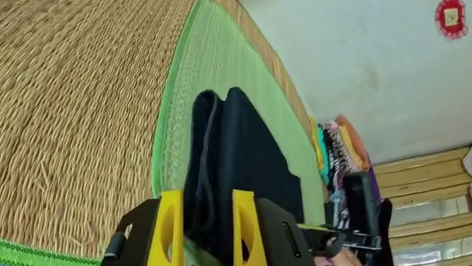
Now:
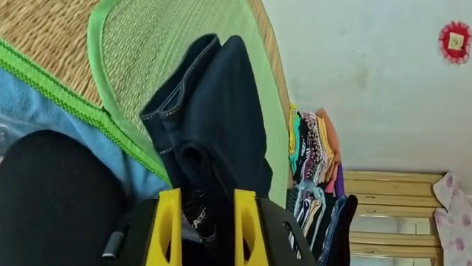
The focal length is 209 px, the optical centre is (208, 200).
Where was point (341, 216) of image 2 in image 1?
[379, 221]
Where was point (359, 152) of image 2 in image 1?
[385, 147]
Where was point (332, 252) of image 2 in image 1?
[376, 256]
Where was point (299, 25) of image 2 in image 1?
[301, 45]
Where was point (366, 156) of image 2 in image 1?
[393, 148]
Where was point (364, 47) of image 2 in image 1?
[368, 49]
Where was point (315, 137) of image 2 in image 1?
[340, 147]
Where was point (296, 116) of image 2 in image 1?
[318, 129]
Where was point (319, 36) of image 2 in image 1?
[322, 49]
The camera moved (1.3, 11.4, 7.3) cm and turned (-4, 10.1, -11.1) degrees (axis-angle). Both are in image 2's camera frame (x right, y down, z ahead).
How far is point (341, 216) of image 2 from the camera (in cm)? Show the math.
Match in image 1: (379, 221)
Lens distortion: too large to triangulate
Depth ≈ 90.1 cm
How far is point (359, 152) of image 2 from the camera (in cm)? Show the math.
Match in image 1: (385, 147)
Lens distortion: too large to triangulate
Depth ≈ 135.2 cm
